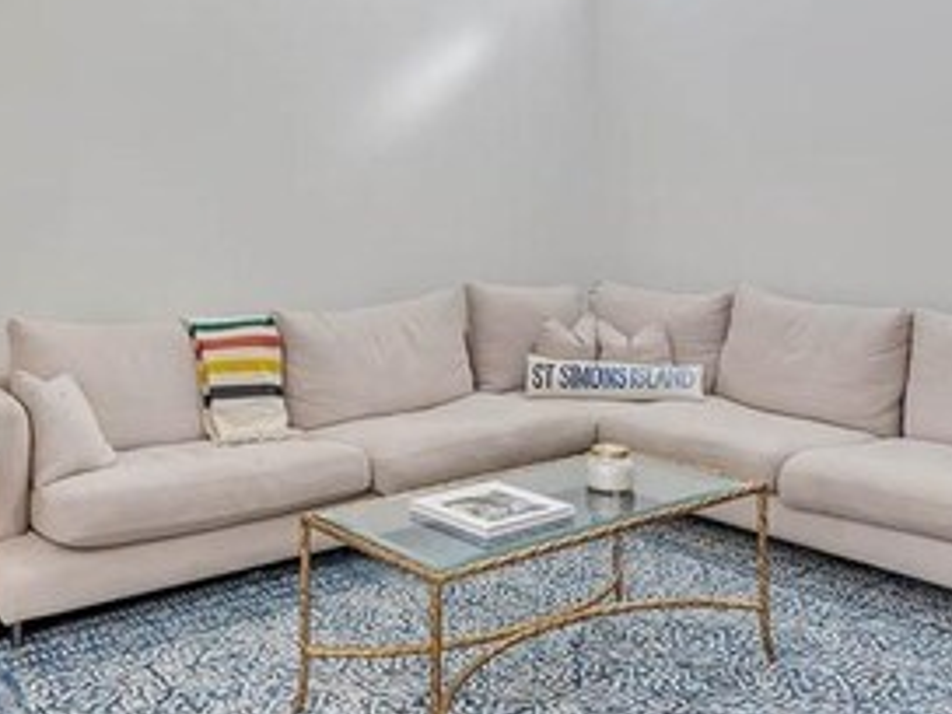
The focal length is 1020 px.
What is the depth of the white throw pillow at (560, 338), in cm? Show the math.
Endpoints: (530, 347), (597, 347)
Physical span ≈ 29.9 cm
Span in pixels = 597 - 530 = 67 px
Depth = focal length · physical span / span in pixels = 1020 · 29.9 / 67 = 455.2 cm
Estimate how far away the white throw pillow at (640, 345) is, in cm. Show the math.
Endpoints: (597, 342), (673, 347)
Physical span ≈ 33.1 cm
Span in pixels = √((673 - 597)² + (347 - 342)²) = 76 px
Depth = focal length · physical span / span in pixels = 1020 · 33.1 / 76 = 444.2 cm
